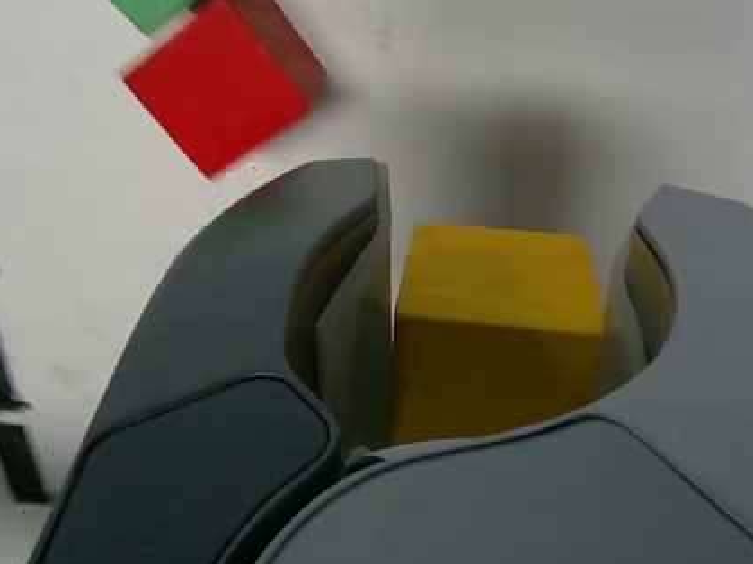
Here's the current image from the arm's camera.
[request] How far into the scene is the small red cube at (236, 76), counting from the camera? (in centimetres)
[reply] 19.8 cm
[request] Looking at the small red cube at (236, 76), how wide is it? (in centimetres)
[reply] 5.0 cm
